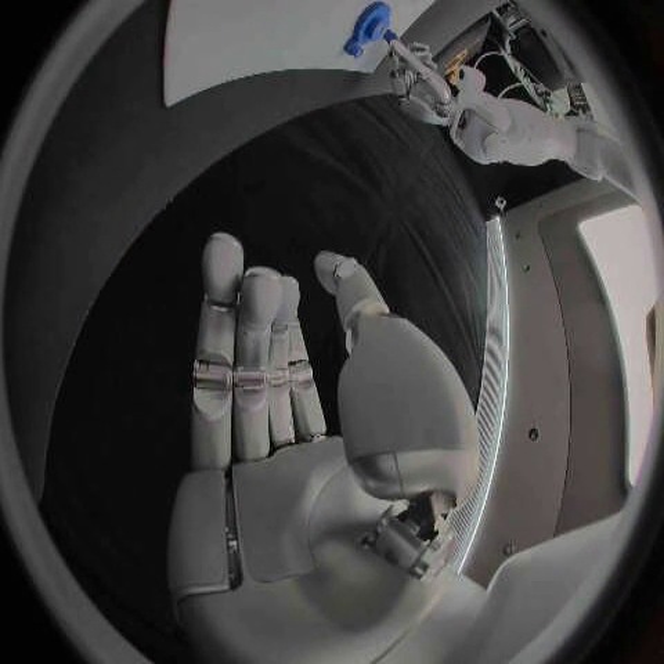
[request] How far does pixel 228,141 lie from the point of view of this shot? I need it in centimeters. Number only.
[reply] 15.6
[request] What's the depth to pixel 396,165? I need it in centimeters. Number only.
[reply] 100.4
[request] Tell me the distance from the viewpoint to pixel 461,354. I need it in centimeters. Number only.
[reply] 115.5
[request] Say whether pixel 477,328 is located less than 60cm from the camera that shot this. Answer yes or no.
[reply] No
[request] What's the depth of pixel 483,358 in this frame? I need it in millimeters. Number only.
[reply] 1416
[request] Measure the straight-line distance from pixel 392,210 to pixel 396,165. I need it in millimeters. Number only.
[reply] 374
